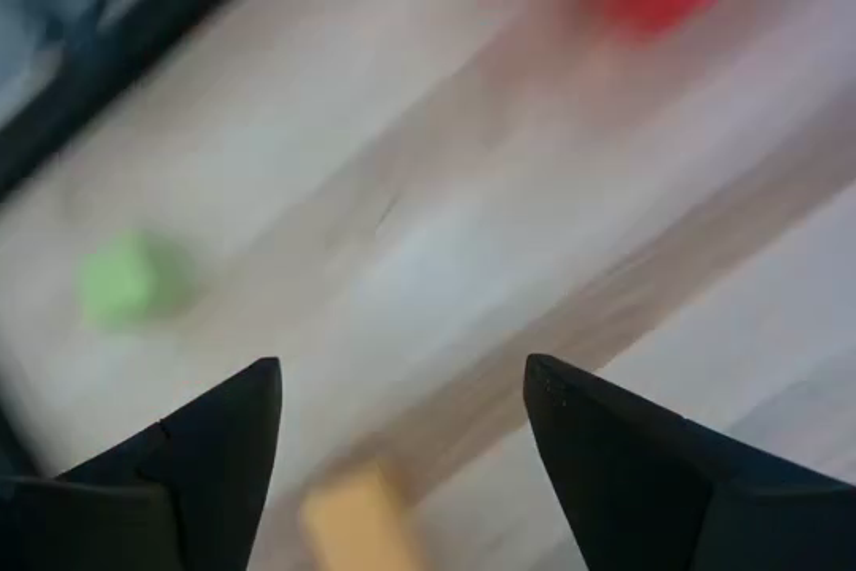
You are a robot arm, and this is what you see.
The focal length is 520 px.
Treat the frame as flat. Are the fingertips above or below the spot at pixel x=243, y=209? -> The fingertips appear below the spot at pixel x=243, y=209 in the frame.
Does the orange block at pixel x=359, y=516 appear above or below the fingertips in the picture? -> In the picture, the orange block at pixel x=359, y=516 is below the fingertips.
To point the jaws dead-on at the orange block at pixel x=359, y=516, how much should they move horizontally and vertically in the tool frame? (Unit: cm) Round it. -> Move the gripper 1cm left and 8cm down.
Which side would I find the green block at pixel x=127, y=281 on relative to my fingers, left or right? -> The answer is left.
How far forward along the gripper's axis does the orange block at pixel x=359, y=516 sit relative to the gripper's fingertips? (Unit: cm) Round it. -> About 5cm, forward only.
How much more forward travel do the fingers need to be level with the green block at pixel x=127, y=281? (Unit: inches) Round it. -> Roughly 4in ahead of the tips.
